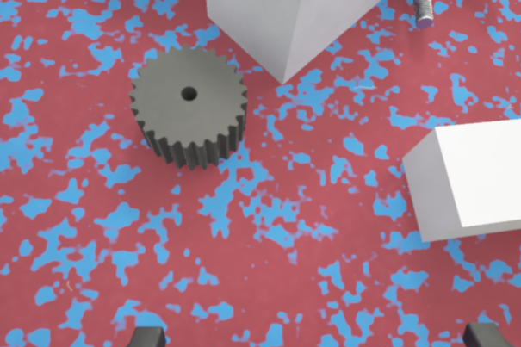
To center the gear on the tool axis, the gripper moves 4 centimetres left and 5 centimetres up.
My fingers reach the block at 481,178 once I move 6 centimetres right, 4 centimetres up and 4 centimetres forward.
Pointing the fingers straight at the surface at 470,116 calls for a shift of 8 centimetres right and 4 centimetres up.
The in-plane displacement between the gripper axis and the surface at 90,130 amounts to 9 centimetres left and 4 centimetres up.
Only counting the approach direction, the gear is forward of the fingertip plane by 5 centimetres.
Counting only the direction the gripper points, the surface at 470,116 is ahead of the jaw tips by 9 centimetres.
